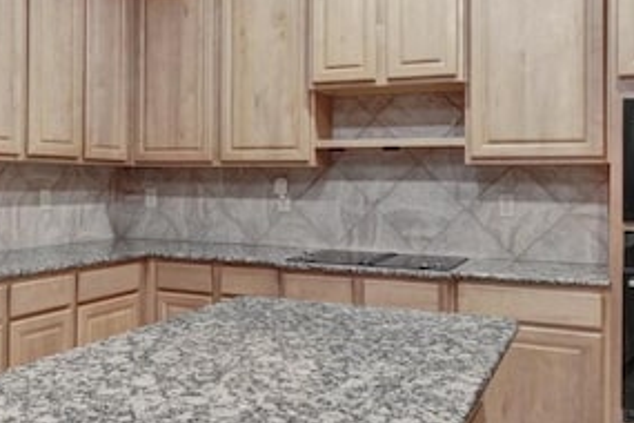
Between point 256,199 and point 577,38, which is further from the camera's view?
point 256,199

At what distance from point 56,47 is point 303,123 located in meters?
1.30

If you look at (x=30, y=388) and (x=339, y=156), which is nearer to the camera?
(x=30, y=388)

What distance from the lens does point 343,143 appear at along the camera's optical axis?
3.63m

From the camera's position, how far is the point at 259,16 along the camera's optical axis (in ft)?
12.2

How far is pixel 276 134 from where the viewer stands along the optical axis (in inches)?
147

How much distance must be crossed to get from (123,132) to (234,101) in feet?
2.29

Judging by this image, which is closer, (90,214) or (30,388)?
(30,388)

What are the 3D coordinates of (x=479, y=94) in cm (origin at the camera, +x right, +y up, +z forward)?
(73, 54, 331)

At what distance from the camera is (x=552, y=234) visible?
139 inches

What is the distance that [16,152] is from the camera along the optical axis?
320 cm

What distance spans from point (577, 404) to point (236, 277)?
1.59 meters

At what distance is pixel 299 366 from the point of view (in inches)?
55.4

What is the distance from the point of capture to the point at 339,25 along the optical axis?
137 inches

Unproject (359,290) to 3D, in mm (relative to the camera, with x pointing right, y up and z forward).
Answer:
(179, -351, 3285)

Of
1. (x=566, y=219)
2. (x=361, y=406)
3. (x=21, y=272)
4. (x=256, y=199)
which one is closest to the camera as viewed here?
(x=361, y=406)

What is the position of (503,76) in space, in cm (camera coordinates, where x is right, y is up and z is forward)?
(83, 61, 327)

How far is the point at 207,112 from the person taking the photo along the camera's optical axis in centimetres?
386

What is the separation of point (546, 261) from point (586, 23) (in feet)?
3.63

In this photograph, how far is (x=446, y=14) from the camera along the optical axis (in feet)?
10.8

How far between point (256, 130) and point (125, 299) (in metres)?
1.11

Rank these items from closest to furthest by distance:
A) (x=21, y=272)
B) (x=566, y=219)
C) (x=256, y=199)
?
(x=21, y=272) → (x=566, y=219) → (x=256, y=199)

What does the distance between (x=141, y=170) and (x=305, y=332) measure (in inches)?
118
